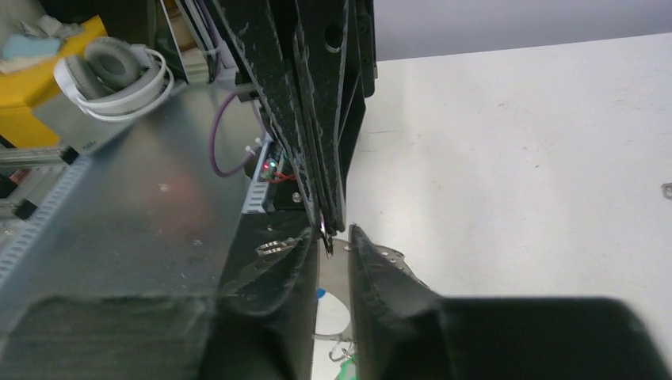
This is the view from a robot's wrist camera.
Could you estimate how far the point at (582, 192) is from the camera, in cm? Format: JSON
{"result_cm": 40.9}

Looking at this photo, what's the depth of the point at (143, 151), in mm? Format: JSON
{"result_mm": 610}

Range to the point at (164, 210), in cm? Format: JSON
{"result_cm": 50.9}

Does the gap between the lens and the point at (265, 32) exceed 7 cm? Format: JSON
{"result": true}

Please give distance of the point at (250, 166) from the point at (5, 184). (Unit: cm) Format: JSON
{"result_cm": 46.9}

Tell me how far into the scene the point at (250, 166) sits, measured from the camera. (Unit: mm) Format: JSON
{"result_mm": 537}

